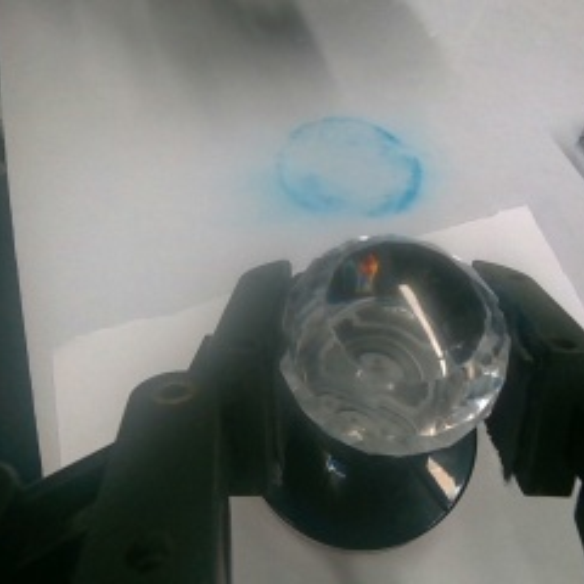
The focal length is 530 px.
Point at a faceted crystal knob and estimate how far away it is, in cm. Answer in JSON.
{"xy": [397, 354], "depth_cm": 8.2}
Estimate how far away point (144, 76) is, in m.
0.20
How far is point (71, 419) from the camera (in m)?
0.13
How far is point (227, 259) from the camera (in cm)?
15.8
